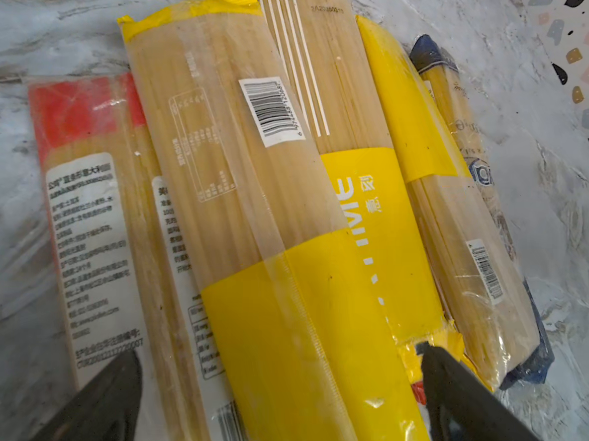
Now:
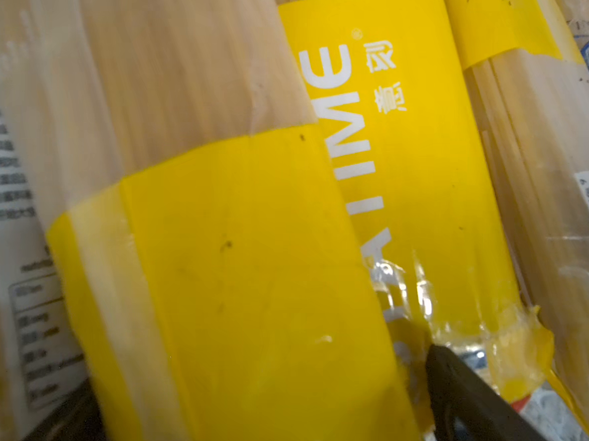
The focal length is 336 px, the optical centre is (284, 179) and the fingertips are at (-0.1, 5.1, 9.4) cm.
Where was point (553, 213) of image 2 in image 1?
[458, 263]
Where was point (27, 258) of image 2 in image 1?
[194, 293]
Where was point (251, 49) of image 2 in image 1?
[324, 193]
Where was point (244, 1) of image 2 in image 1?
[315, 168]
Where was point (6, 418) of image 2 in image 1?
[196, 383]
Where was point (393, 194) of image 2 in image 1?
[377, 256]
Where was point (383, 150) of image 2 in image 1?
[371, 232]
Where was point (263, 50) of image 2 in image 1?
[324, 190]
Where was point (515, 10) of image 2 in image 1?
[431, 151]
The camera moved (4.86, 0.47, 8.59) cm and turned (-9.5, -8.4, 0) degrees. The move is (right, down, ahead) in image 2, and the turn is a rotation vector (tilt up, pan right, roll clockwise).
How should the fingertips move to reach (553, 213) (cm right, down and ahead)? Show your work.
In image 1: (458, 263)
Lens distortion: small
Corrected for the turn = (458, 263) rotated by (9.5, 8.4, 0) degrees = (520, 211)
Parallax in x = 520 − 553 = -33 px
Pixels from centre = 520 − 284 = 236 px
Depth = (focal length × move right − pixels from centre × move ahead) / parallax = (336 × 4.86 − 236 × 8.59) / (-33) = (1632.96 − 2027.24) / (-33) = -394.28 / (-33) = 11.9 cm
Right of the camera ≈ 9.6 cm
Down from the camera ≈ 1.1 cm
Offset = (right, down, depth) − fingertips = (9.6, 1.1, 11.9) − (-0.1, 5.1, 9.4) = (9.7, -4.0, 2.5) cm
Between the fingers? no
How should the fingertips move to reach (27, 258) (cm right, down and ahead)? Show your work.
In image 1: (194, 293)
Lens distortion: small
Corrected for the turn = (194, 293) rotated by (9.5, 8.4, 0) degrees = (248, 231)
Parallax in x = 248 − 27 = 221 px
Pixels from centre = 248 − 284 = -36 px
Depth = (focal length × move right − pixels from centre × move ahead) / parallax = (336 × 4.86 − (-36) × 8.59) / 221 = (1632.96 − (-309.24)) / 221 = 1942.2 / 221 = 8.8 cm
Right of the camera ≈ -6.7 cm
Down from the camera ≈ 1.9 cm
Offset = (right, down, depth) − fingertips = (-6.7, 1.9, 8.8) − (-0.1, 5.1, 9.4) = (-6.6, -3.2, -0.6) cm
Between the fingers? no
